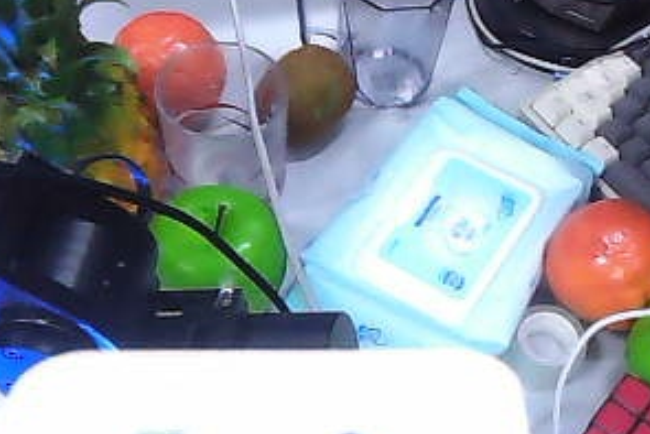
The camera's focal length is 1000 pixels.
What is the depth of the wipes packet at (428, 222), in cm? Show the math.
Physical span: about 12.2 cm
Edge pixels: (365, 188), (537, 282)
Apparent span = sqrt((537 - 365)^2 + (282 - 188)^2) = 196 px
Distance = focal length * physical span / apparent span = 1000 * 12.2 / 196 = 62.2 cm
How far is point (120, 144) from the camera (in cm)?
56.9
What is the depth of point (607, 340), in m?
0.610
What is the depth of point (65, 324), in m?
0.314
